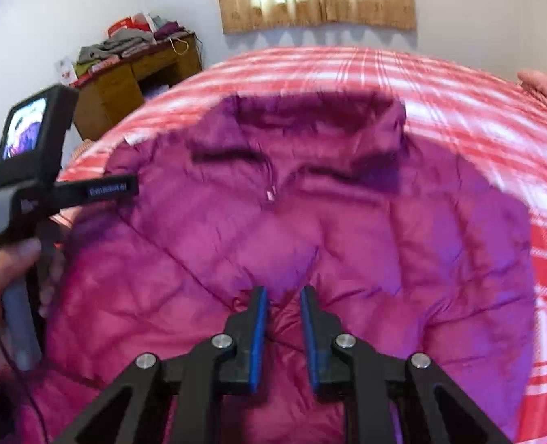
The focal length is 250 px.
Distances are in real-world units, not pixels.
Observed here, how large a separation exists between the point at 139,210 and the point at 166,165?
0.225 ft

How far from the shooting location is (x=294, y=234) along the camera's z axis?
15.3 centimetres

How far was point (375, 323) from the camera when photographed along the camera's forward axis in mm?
102

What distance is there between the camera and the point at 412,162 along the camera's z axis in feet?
0.605

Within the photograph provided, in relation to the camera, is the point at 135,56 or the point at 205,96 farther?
the point at 135,56

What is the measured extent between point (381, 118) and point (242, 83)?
0.444m

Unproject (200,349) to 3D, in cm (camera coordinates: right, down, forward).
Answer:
(-2.4, 4.1, 7.1)

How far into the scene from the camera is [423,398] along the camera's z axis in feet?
0.151

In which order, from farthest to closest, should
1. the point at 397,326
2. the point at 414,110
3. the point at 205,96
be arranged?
1. the point at 205,96
2. the point at 414,110
3. the point at 397,326

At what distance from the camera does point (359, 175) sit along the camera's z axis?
181 mm

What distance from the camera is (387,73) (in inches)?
18.90

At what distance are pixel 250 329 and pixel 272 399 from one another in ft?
0.119

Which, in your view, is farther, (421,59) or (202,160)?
(421,59)

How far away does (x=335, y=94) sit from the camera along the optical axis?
0.244 meters

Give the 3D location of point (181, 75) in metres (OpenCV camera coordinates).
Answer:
(-0.765, -1.231, 1.714)

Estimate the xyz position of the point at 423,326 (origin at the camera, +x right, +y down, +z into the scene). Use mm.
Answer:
(75, 51, 99)

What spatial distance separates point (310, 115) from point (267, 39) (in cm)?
194.1

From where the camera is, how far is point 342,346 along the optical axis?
0.236 feet

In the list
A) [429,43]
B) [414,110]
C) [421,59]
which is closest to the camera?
[414,110]

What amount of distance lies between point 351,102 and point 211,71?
71.7 cm

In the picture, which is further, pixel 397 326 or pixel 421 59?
pixel 421 59

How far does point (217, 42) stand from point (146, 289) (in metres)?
2.328

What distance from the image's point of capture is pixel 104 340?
0.356ft
